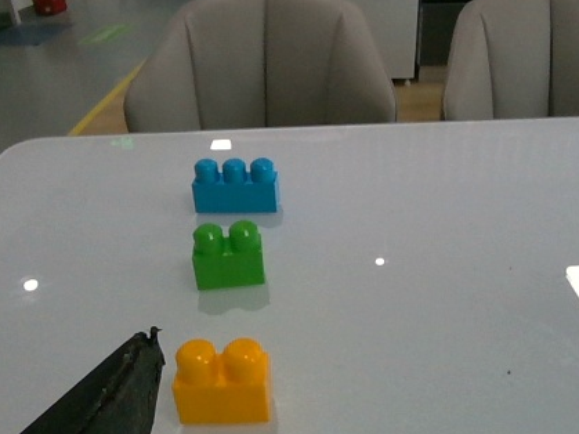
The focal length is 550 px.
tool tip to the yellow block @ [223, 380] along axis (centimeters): 18.5
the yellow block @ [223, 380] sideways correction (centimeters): 7.3 to the left
